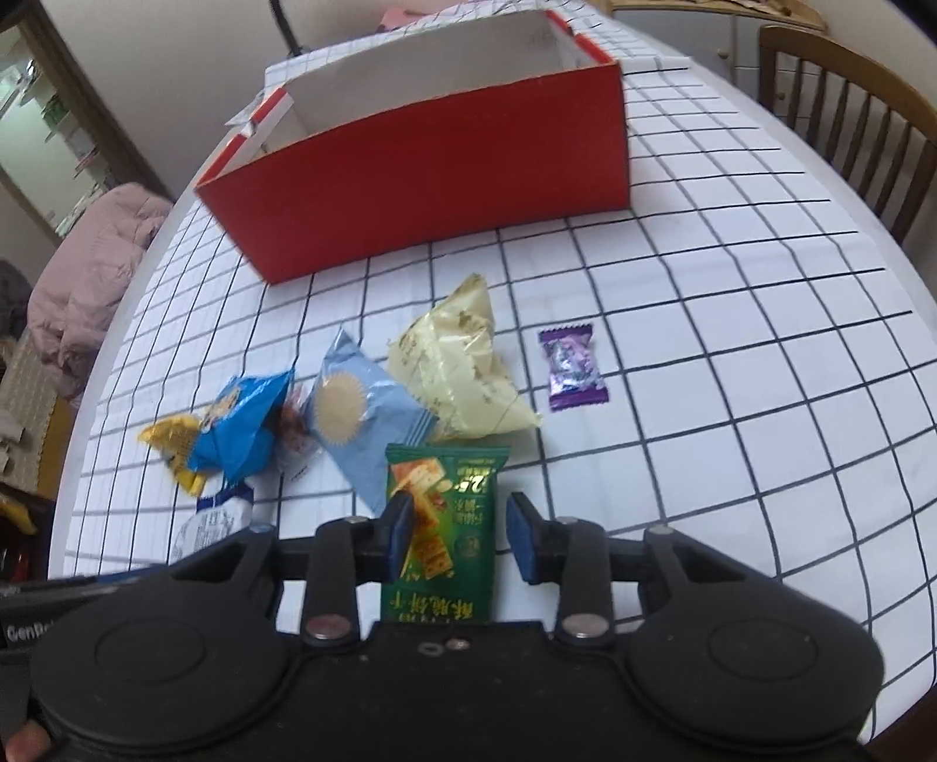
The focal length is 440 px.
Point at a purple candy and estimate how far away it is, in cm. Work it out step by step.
Location: (571, 370)
Endpoints: (566, 326), (580, 406)
Size in the image = √((580 - 566)² + (406 - 326)²) = 81 px
Actual size ≈ 4.1 cm
Depth = focal length × actual size / size in the image = 440 × 4.1 / 81 = 22.3 cm
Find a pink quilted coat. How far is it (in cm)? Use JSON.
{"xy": [94, 276], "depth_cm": 73.2}
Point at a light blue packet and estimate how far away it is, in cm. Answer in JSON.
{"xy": [363, 422], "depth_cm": 20.0}
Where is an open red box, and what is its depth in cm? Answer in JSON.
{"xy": [422, 176], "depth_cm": 24.0}
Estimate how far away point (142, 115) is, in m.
0.806
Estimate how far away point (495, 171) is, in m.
0.237
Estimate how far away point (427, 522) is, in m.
0.145
